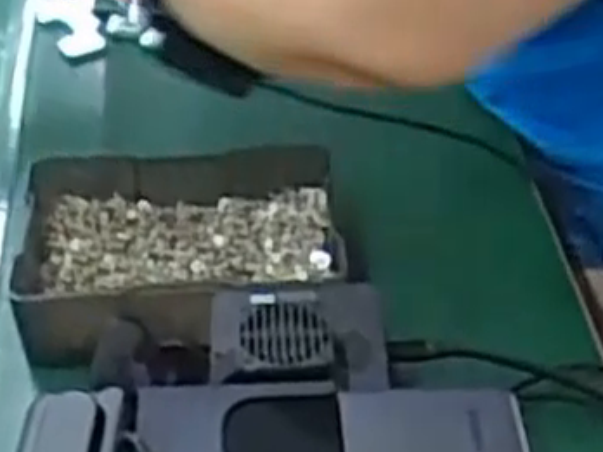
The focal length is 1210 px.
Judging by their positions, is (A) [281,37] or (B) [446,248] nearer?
(A) [281,37]

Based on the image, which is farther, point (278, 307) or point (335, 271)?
point (335, 271)

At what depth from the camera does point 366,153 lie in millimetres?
727

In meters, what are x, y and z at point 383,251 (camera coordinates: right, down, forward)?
(0.057, 0.018, 0.834)

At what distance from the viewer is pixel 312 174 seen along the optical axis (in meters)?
0.67

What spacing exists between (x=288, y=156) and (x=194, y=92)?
9.1 cm

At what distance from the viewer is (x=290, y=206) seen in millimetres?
650

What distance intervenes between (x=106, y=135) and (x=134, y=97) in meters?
0.09

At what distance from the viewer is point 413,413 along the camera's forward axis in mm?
493

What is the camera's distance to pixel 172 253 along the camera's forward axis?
25.50 inches

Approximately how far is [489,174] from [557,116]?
0.06 m

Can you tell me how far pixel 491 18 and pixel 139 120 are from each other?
0.929ft

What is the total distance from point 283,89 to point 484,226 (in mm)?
207

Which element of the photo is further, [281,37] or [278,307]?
[281,37]

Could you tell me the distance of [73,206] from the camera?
657mm

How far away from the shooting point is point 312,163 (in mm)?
663

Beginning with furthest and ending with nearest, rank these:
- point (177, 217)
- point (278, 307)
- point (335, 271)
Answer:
1. point (177, 217)
2. point (335, 271)
3. point (278, 307)

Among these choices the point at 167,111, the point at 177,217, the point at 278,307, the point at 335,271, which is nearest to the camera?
the point at 278,307

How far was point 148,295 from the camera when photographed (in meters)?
0.57

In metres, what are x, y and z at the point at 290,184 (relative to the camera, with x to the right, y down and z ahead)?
(-0.006, -0.023, 0.662)

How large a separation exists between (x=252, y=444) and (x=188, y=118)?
0.32 m

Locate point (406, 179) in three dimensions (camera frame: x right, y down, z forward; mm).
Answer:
(66, -29, 755)

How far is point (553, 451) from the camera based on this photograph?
51.2cm
